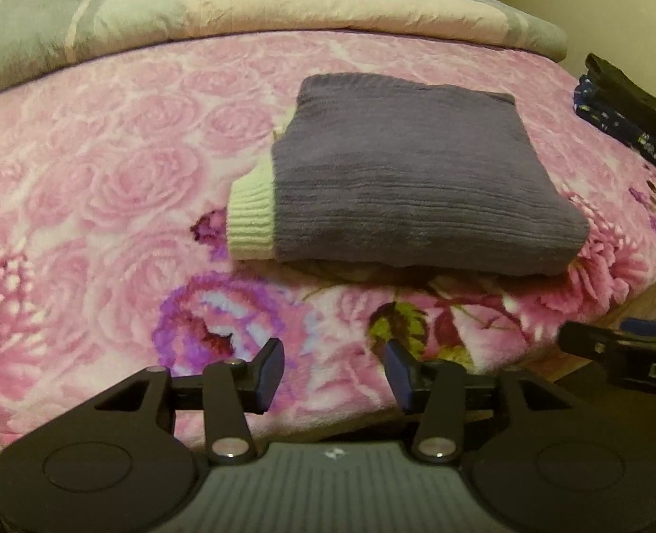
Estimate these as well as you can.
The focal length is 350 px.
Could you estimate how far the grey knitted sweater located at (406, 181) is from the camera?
Estimated at 8.6 inches.
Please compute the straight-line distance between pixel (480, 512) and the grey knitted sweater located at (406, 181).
Estimated: 7.9 inches.
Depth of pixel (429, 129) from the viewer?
The depth is 10.4 inches.
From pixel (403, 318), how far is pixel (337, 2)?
Close to 29.5 inches.
